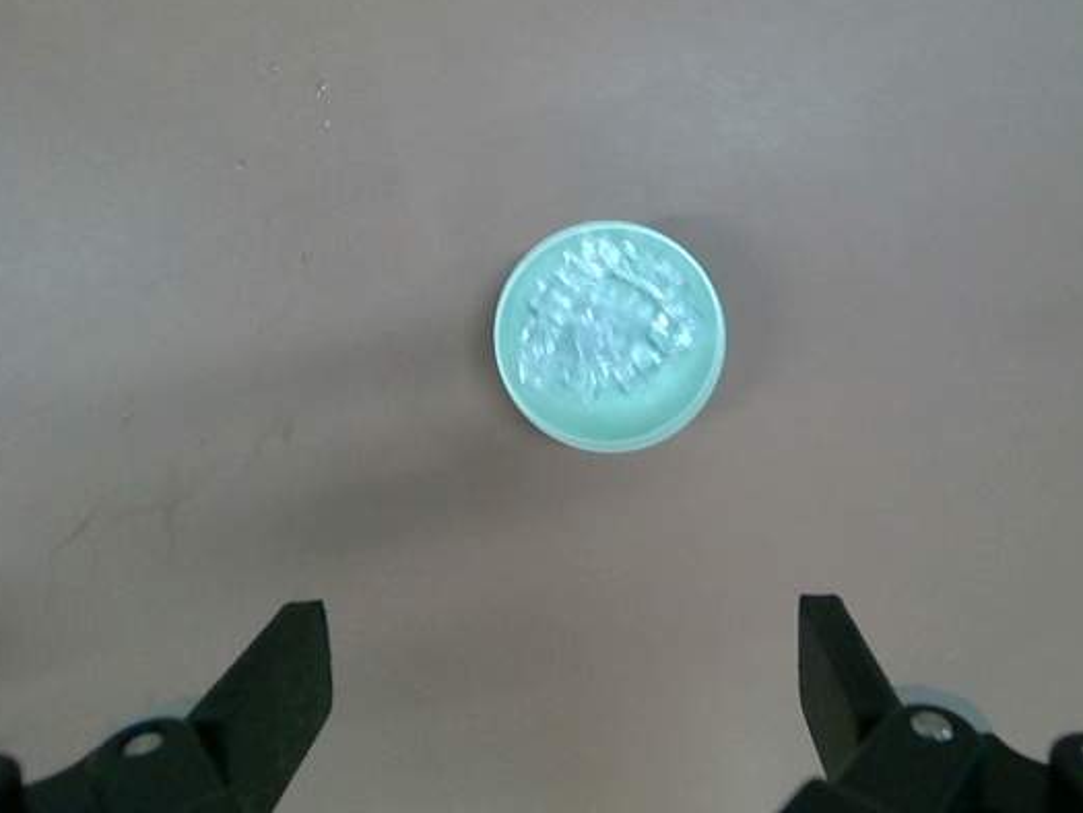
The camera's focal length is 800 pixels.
Query: Planning a pinch grasp on the pale green bowl: how wide is it in m?
Result: Approximately 0.135 metres.
Query: How far is the pale green bowl from me, looking through this camera in m?
Result: Somewhere near 0.491 metres.
